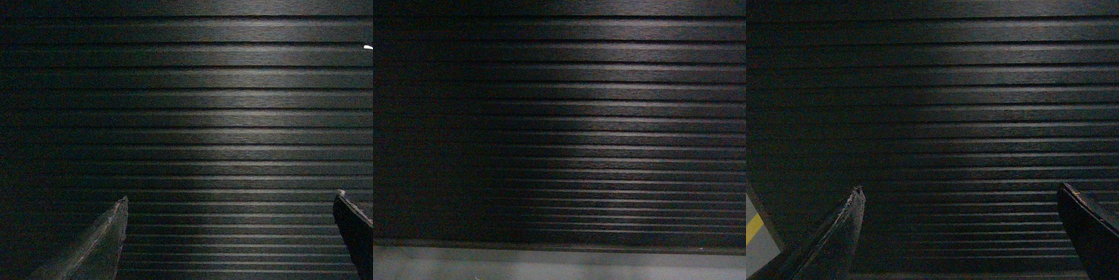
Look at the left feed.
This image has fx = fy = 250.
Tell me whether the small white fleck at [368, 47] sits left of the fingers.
no
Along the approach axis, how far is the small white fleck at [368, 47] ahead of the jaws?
18.6 cm
